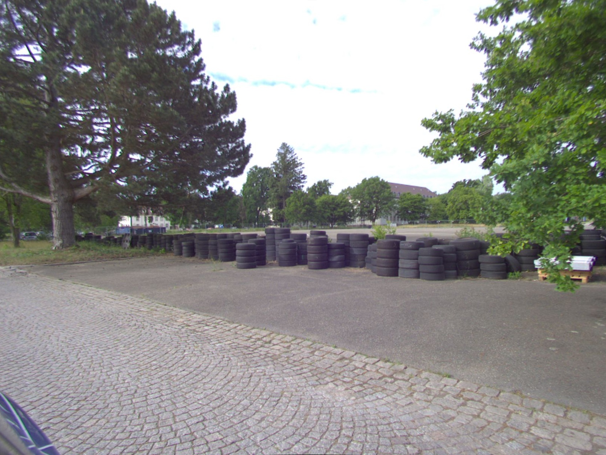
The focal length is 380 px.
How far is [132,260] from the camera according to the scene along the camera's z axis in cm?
1843

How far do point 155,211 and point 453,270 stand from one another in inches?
853

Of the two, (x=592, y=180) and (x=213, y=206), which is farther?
(x=213, y=206)

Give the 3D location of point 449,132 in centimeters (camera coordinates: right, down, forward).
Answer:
(219, -138, 558)

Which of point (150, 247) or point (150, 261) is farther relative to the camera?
point (150, 247)

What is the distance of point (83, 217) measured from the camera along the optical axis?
90.4 feet

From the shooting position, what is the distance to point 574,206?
3625 millimetres

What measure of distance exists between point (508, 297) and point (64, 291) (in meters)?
10.3

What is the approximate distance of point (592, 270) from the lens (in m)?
8.70

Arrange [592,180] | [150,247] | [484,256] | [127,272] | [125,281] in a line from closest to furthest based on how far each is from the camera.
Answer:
[592,180] → [484,256] → [125,281] → [127,272] → [150,247]

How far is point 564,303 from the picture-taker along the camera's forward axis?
21.1 ft

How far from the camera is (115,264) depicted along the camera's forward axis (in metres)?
16.6

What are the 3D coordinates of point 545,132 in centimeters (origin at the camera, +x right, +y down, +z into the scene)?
(274, -105, 419)

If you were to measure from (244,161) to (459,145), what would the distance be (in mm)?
16481

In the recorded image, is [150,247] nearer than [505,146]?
No

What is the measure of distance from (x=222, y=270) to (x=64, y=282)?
15.0 ft

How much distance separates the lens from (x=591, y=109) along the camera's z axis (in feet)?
11.9

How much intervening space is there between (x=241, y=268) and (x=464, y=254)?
6944 mm

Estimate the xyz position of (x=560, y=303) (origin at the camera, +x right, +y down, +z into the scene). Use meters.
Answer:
(4.50, 1.29, 6.46)

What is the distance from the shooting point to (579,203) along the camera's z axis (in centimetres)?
372

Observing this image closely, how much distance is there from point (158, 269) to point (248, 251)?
3.68m

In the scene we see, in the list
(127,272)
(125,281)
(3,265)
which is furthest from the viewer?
(3,265)

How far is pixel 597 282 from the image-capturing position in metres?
8.72
